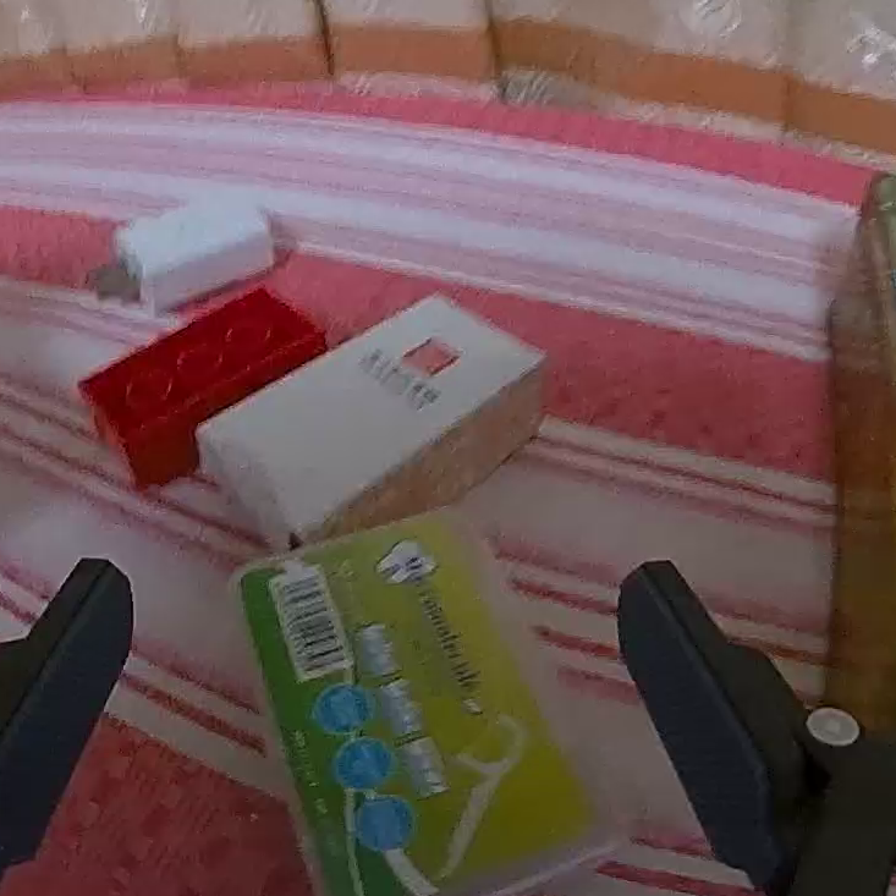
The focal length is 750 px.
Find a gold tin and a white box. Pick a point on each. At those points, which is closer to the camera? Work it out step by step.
Gold tin: at (884, 407), depth ≈ 14.0 cm
White box: at (370, 425), depth ≈ 16.9 cm
Depths: 14.0 < 16.9
Answer: gold tin
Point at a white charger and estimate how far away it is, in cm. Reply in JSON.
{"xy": [199, 251], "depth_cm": 24.3}
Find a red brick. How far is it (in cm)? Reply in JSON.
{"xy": [205, 383], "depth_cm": 19.3}
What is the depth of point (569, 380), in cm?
21.1
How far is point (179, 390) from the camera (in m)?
0.194
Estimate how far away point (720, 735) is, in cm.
7.3
